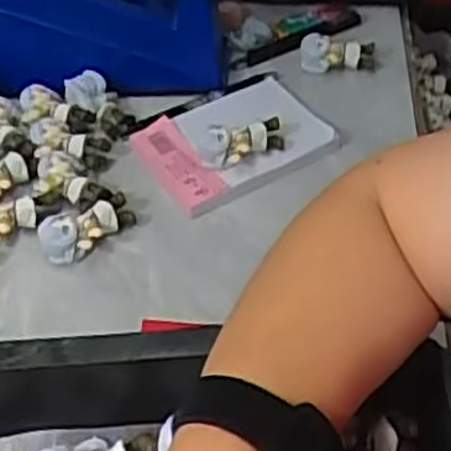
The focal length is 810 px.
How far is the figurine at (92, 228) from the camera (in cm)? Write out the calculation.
Endpoints: (41, 247), (135, 214)
Physical span ≈ 6.7 cm
Span in pixels = √((135 − 41)² + (247 − 214)²) = 100 px
Distance = focal length × physical span ÷ span in pixels = 810 × 6.7 ÷ 100 = 54.3 cm
